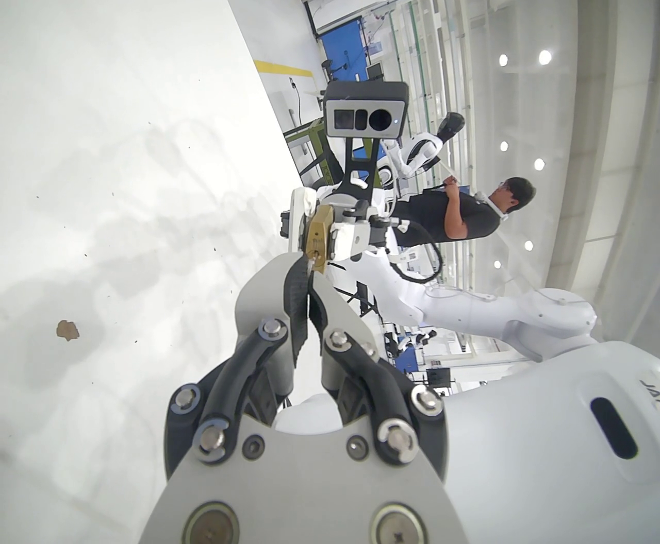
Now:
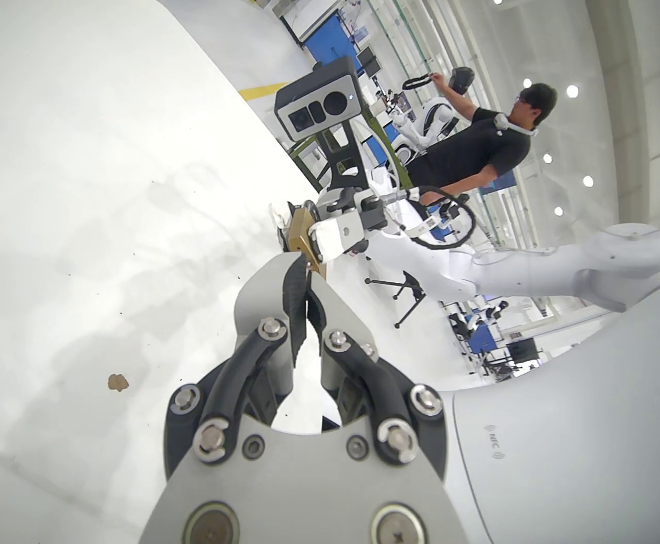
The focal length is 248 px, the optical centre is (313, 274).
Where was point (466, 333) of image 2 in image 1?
[395, 352]
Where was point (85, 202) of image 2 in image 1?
[74, 125]
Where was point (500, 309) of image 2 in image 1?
[429, 337]
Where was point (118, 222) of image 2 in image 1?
[105, 158]
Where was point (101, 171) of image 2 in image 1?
[100, 97]
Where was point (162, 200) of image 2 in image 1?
[156, 148]
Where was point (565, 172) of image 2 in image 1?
[512, 232]
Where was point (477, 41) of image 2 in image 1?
[474, 94]
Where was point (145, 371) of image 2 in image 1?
[102, 326]
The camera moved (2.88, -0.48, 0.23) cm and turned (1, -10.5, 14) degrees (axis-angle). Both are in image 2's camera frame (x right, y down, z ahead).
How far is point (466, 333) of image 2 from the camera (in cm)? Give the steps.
Same point in image 1: (395, 352)
Lens distortion: small
Corrected for the turn = (395, 352) rotated by (-1, 10.5, -14) degrees = (469, 334)
Shift in x = 469 - 466 = 3 px, too small to triangulate
Depth by eye: about 464.5 cm
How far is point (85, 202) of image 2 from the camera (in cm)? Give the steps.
Same point in image 1: (74, 125)
Lens distortion: too large to triangulate
Depth by eye: about 20.0 cm
